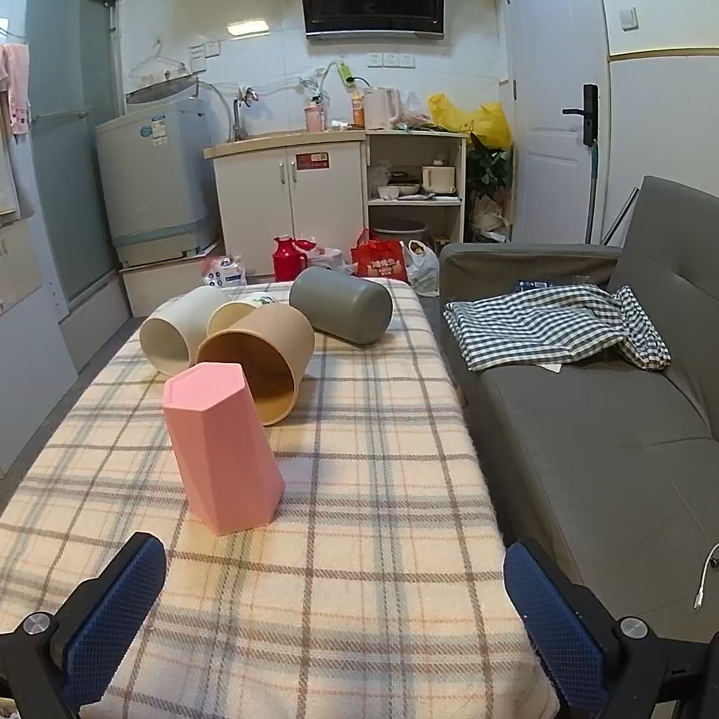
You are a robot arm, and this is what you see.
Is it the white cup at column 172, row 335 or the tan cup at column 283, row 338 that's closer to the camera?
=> tan cup
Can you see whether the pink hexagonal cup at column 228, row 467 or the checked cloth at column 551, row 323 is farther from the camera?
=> checked cloth
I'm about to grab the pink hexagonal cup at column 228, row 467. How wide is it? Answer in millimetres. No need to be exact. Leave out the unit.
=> 54
